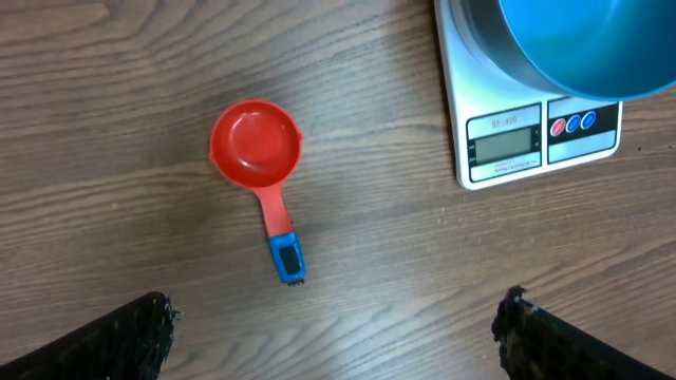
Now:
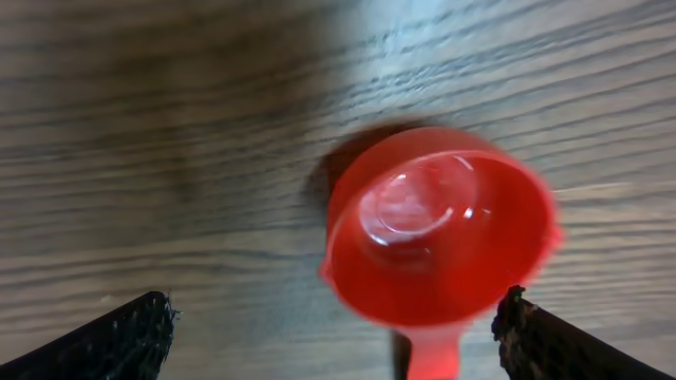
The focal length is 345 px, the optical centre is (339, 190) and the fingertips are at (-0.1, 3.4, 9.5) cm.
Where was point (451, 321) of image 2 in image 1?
[277, 181]
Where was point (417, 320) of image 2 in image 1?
[261, 184]
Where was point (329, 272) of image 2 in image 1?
[214, 155]
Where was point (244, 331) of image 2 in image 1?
[186, 222]
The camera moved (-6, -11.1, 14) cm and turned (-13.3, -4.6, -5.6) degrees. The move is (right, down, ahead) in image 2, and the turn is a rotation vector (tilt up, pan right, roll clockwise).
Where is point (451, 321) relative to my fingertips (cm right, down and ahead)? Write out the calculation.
In image 1: (277, 181)
Lens distortion: small
Without the rotation = (277, 181) rotated by (13.3, 4.6, 5.6) degrees = (309, 95)
Disparity in y = 95 - 321 = -226 px
Pixels from centre = 95 - 190 = -95 px
Depth = (focal length * move down - pixels from centre * move ahead) / disparity = (345 * (-11.1) - (-95) * 14) / (-226) = (-3829.5 - (-1330)) / (-226) = -2499.5 / (-226) = 11.1 cm
Right of the camera = (x - centre x) * depth / focal length = (451 - 339) * 11.1 / 345 = 3.6 cm
Down from the camera = (y - centre y) * depth / focal length = (321 - 190) * 11.1 / 345 = 4.2 cm
Offset = (right, down, depth) - fingertips = (3.6, 4.2, 11.1) - (-0.1, 3.4, 9.5) = (3.7, 0.8, 1.6) cm
Is that point where the fingertips would close? maybe
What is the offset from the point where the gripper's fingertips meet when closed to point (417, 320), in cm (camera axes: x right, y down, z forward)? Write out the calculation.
In image 1: (261, 184)
Lens distortion: small
Without the rotation = (261, 184) rotated by (13.3, 4.6, 5.6) degrees = (293, 96)
Disparity in y = 96 - 320 = -224 px
Pixels from centre = 96 - 190 = -94 px
Depth = (focal length * move down - pixels from centre * move ahead) / disparity = (345 * (-11.1) - (-94) * 14) / (-224) = (-3829.5 - (-1316)) / (-224) = -2513.5 / (-224) = 11.2 cm
Right of the camera = (x - centre x) * depth / focal length = (417 - 339) * 11.2 / 345 = 2.5 cm
Down from the camera = (y - centre y) * depth / focal length = (320 - 190) * 11.2 / 345 = 4.2 cm
Offset = (right, down, depth) - fingertips = (2.5, 4.2, 11.2) - (-0.1, 3.4, 9.5) = (2.6, 0.8, 1.7) cm
Is that point where the fingertips would close? maybe
